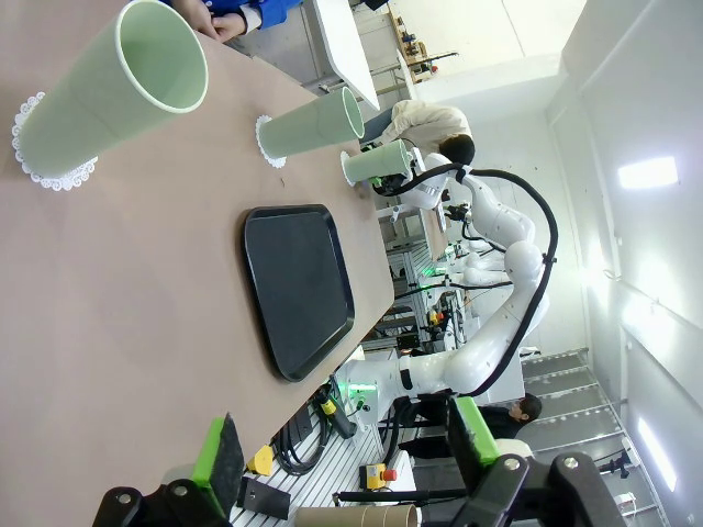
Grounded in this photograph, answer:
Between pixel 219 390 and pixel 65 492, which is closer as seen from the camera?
pixel 65 492

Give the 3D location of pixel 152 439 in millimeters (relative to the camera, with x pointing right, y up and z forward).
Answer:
(-180, -157, 317)

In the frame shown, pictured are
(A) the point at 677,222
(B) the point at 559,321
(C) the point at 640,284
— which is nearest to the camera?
(A) the point at 677,222

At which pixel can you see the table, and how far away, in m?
[131,320], 0.328 m

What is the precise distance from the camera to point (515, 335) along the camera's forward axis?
3.224 feet

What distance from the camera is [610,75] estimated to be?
2.439 metres

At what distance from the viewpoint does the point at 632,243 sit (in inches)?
107.71

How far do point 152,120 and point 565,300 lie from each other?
190.83 inches

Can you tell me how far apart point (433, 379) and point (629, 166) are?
2.728 metres

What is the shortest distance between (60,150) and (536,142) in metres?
4.929

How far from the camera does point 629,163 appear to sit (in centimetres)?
252.4

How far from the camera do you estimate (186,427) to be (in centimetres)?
36.2

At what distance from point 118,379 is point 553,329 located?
4.820 m

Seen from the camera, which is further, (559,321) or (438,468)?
(559,321)

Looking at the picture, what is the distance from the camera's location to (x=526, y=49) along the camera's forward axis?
3.920 meters

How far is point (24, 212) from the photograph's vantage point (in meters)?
0.234

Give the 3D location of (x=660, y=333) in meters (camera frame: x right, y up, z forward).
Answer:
(2.396, -0.476, 2.333)

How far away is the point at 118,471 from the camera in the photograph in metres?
0.270
